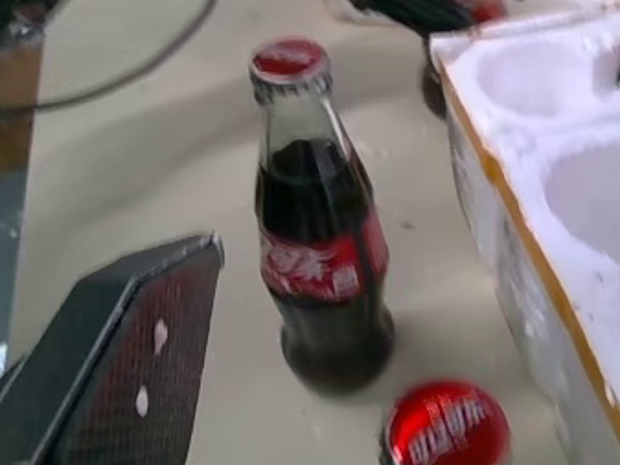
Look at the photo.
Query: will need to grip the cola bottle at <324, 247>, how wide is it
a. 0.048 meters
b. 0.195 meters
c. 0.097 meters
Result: a. 0.048 meters
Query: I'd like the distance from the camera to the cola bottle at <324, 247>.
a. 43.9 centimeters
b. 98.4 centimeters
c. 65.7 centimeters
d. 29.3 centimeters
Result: d. 29.3 centimeters
